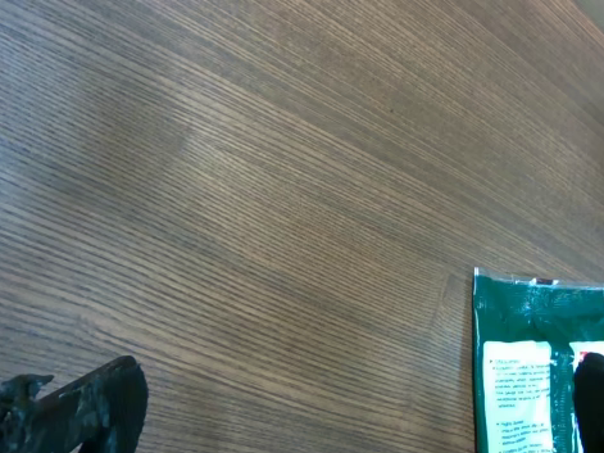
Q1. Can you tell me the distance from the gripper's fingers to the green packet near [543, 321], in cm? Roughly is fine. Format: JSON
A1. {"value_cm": 22}

